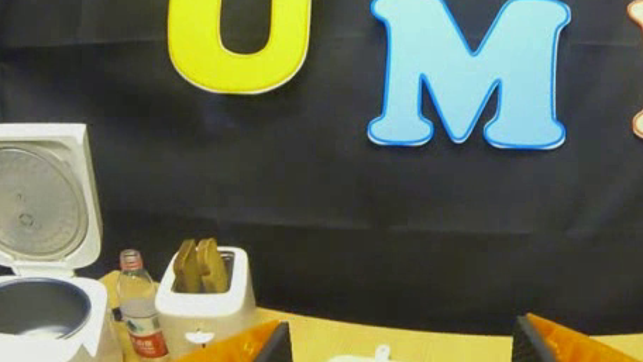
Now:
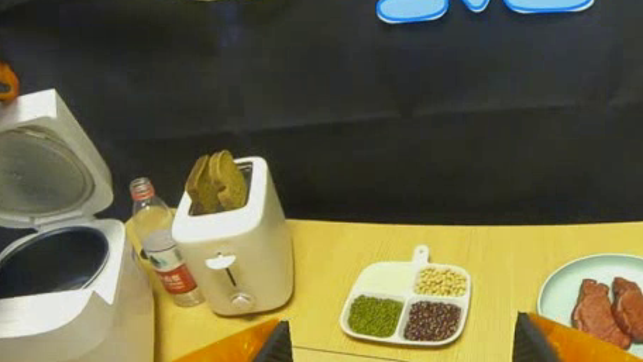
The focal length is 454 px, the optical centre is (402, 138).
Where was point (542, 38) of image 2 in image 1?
[512, 171]
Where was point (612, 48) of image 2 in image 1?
[575, 183]
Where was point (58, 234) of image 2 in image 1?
[35, 282]
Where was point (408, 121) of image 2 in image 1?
[380, 232]
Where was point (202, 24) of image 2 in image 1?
[204, 110]
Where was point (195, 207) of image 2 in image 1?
[178, 284]
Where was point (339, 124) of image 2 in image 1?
[315, 227]
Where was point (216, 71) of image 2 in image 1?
[209, 159]
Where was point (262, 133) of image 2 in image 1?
[244, 226]
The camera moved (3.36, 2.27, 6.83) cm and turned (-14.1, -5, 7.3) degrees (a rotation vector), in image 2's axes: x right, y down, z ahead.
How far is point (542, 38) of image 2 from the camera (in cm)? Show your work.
In image 1: (512, 171)
Lens distortion: too large to triangulate
Depth by eye ≈ 68.2 cm
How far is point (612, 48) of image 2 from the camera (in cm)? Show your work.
In image 1: (575, 183)
Lens distortion: too large to triangulate
Depth by eye ≈ 66.7 cm
